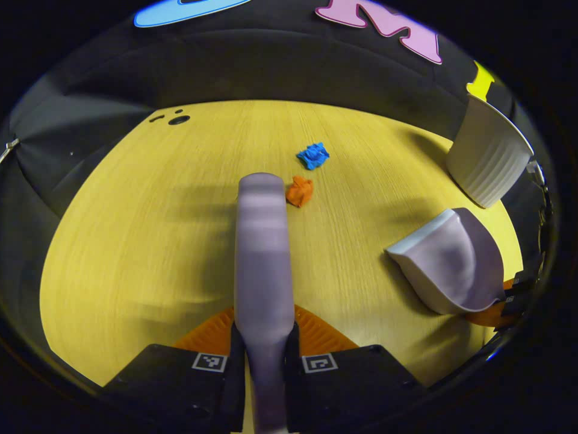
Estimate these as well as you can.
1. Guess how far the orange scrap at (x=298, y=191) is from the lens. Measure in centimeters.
22.0 centimeters
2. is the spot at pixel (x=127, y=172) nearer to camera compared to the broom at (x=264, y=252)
No
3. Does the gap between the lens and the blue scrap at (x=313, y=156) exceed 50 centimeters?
No
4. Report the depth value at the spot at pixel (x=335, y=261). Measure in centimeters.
19.0 centimeters
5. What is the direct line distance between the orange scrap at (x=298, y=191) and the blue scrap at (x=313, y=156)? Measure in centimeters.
8.3 centimeters
